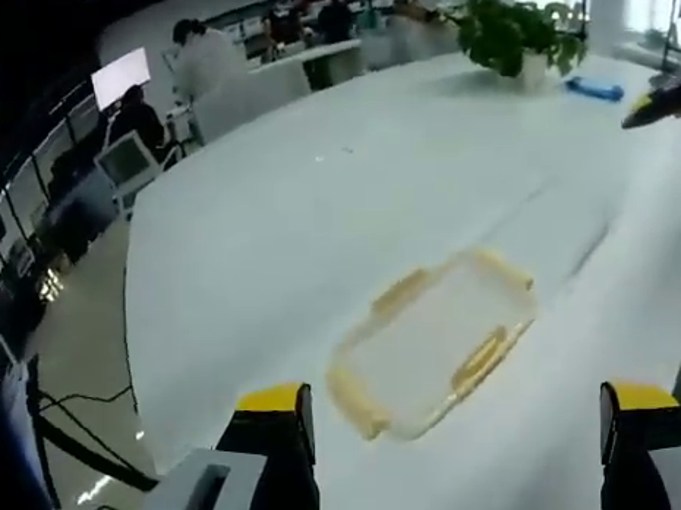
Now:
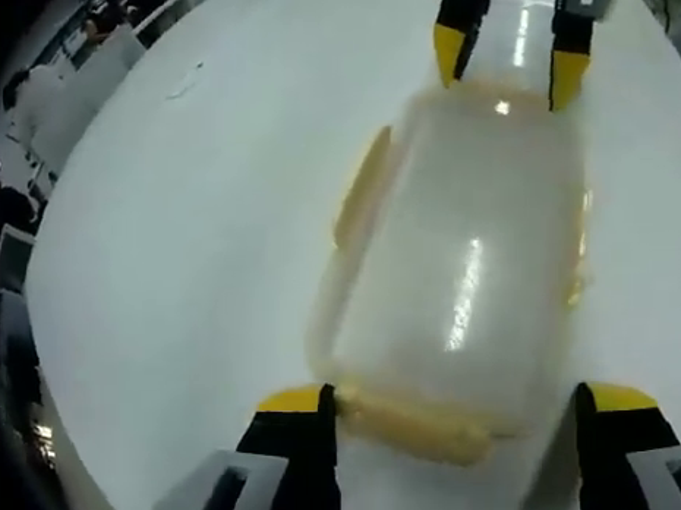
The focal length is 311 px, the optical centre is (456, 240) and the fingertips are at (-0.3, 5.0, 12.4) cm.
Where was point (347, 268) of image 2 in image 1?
[370, 326]
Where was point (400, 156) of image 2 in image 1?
[431, 282]
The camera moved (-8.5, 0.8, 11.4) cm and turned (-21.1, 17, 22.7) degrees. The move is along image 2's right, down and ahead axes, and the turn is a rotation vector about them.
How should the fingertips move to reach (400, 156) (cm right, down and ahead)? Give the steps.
In image 1: (431, 282)
Lens distortion: small
With the camera's turn undone = (431, 282) rotated by (21.1, -17, -22.7) degrees = (330, 194)
Shift in x = 330 - 400 = -70 px
Pixels from centre = 330 - 456 = -126 px
Depth = (focal length * move right - pixels from centre * move ahead) / shift = (311 * (-8.5) - (-126) * 11.4) / (-70) = (-2643.5 - (-1436.4)) / (-70) = -1207.1 / (-70) = 17.2 cm
Right of the camera: about -3.2 cm
Down from the camera: about -4.8 cm
From the fingertips = (right, down, depth) - fingertips = (-3.2, -4.8, 17.2) - (-0.3, 5.0, 12.4) = (-2.9, -9.8, 4.8) cm
Between the fingers? no
